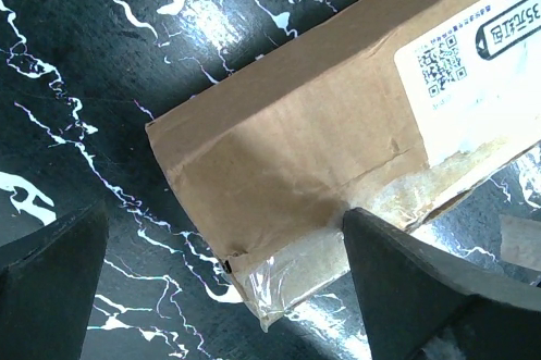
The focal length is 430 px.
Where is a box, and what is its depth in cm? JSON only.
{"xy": [390, 109], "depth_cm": 14.3}
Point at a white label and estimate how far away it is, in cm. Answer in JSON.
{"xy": [499, 65], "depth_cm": 14.9}
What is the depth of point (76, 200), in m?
0.19
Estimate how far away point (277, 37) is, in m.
0.20
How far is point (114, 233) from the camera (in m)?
0.20
